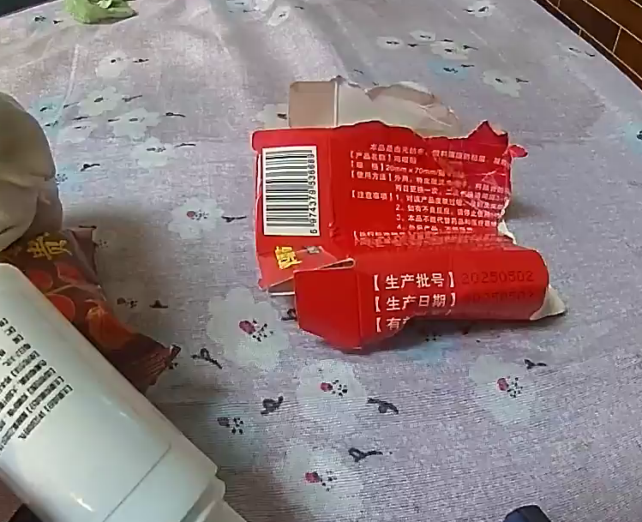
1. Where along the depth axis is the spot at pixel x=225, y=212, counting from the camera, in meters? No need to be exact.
around 0.17 m
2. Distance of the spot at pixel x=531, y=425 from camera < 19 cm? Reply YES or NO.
YES
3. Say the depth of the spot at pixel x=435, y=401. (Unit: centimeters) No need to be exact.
around 13 cm
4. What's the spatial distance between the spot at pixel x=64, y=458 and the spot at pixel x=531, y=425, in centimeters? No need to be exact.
around 11 cm
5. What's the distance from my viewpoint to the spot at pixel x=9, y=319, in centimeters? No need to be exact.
around 8 cm
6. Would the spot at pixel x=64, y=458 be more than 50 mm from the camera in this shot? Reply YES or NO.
YES
